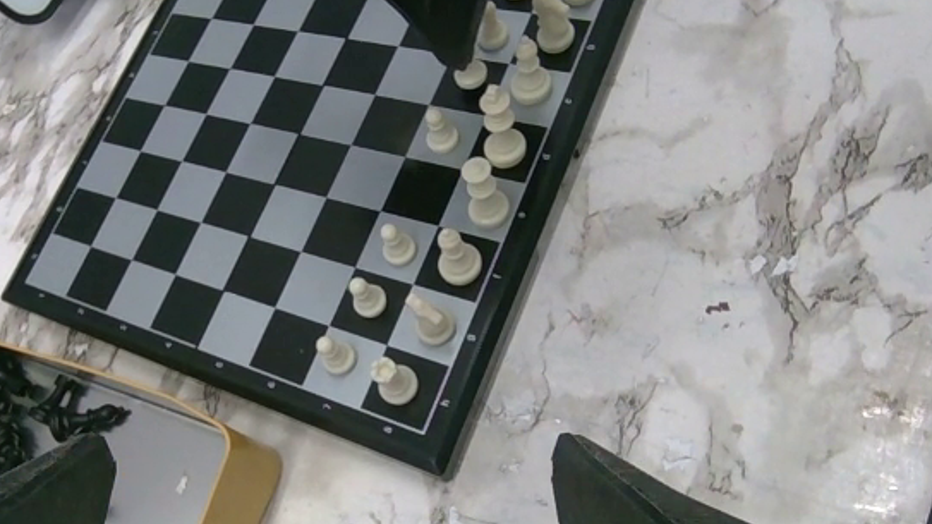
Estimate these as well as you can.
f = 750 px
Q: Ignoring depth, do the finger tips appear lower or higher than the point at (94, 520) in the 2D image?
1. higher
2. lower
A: 1. higher
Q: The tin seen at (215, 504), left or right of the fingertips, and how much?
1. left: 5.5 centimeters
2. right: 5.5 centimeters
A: 1. left: 5.5 centimeters
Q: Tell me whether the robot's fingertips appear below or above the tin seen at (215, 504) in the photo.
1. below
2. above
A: 2. above
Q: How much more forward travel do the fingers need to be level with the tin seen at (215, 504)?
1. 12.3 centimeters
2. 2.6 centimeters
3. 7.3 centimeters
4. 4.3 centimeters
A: 3. 7.3 centimeters
